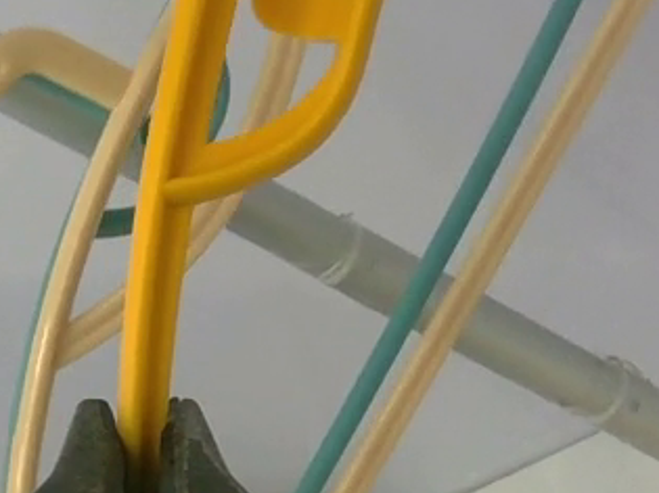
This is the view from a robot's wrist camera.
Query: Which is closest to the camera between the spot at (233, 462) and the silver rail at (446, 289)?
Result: the silver rail at (446, 289)
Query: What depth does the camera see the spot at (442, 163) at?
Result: about 50.9 centimetres
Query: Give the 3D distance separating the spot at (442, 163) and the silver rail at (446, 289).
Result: about 21.8 centimetres
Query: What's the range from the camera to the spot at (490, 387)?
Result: about 65.4 centimetres
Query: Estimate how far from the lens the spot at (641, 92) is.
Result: about 47.6 centimetres
